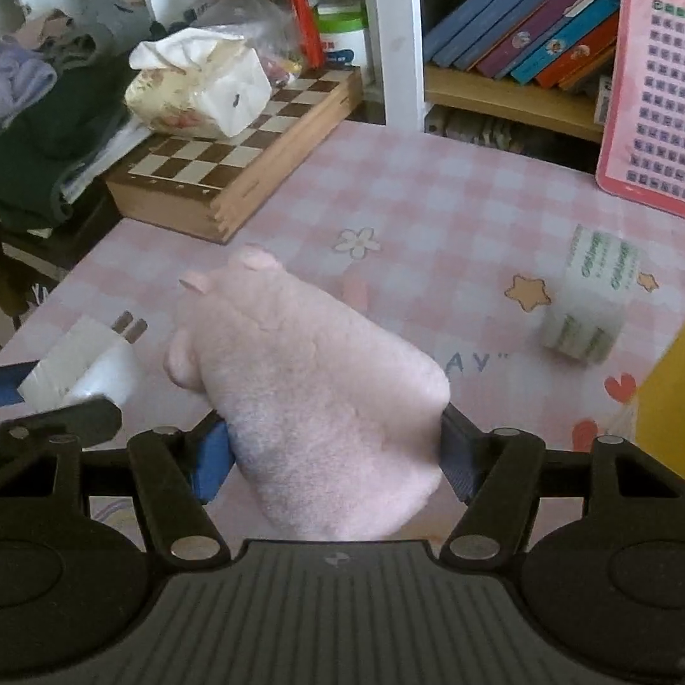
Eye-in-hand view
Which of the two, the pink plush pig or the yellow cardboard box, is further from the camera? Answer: Of the pink plush pig and the yellow cardboard box, the more remote from the camera is the yellow cardboard box.
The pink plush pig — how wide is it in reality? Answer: To fit around the pink plush pig, the fingers should spread 5.3 cm.
